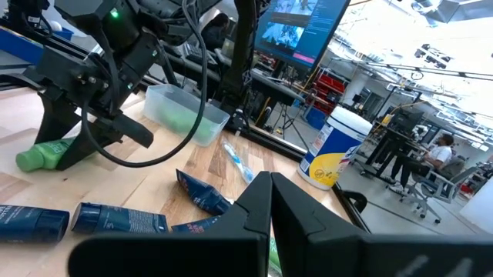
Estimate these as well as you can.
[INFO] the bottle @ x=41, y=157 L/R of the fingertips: Left
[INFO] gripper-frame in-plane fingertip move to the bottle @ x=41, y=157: Left: 0.260 m, then down: 0.069 m
